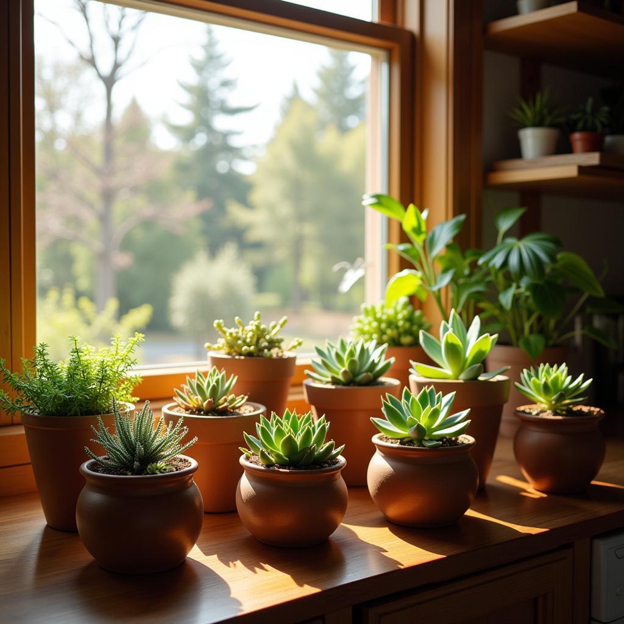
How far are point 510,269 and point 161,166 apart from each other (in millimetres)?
6062

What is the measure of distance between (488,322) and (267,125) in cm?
136

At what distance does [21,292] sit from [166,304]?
6.32 metres

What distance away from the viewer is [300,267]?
741cm

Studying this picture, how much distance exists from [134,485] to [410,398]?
453 millimetres

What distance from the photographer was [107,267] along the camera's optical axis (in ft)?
20.7

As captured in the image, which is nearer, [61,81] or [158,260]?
[61,81]

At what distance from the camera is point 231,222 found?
293 inches

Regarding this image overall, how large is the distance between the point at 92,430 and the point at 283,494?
0.32m

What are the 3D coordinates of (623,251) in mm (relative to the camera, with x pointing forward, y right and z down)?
(2289, 1013, -197)

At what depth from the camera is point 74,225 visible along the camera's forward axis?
20.7 feet

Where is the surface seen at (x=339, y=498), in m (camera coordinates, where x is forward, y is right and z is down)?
(1.01, 0.04, 0.27)

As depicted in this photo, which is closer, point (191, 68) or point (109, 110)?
point (191, 68)

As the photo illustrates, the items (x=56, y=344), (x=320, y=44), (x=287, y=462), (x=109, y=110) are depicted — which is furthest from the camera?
(x=109, y=110)

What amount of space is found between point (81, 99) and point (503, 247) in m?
3.91

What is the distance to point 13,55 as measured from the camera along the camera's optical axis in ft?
4.20

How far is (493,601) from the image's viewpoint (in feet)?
3.42

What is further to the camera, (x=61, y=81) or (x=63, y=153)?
(x=63, y=153)

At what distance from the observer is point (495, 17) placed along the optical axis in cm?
189

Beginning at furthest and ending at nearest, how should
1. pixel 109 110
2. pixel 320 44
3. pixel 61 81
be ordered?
pixel 109 110
pixel 61 81
pixel 320 44

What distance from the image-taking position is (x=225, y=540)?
106cm

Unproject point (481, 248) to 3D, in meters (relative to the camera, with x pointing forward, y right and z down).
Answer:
(1.88, 0.45, -0.17)

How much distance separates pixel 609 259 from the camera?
2.24 m
